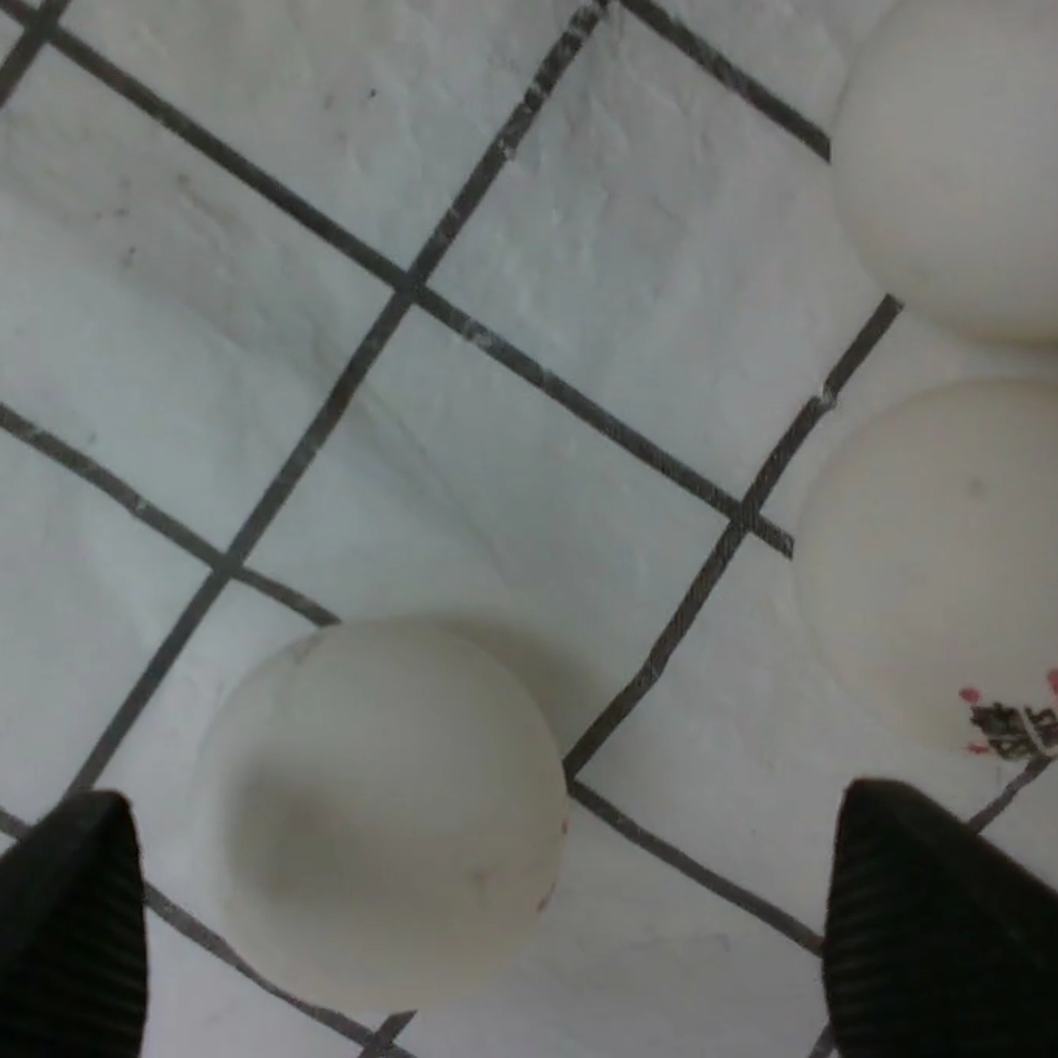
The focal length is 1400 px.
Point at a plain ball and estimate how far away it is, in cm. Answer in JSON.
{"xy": [383, 809], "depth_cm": 14.4}
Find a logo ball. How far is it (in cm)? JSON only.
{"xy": [996, 561], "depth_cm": 13.3}
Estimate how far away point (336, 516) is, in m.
0.163
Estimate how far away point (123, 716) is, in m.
0.165
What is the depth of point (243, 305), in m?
0.158
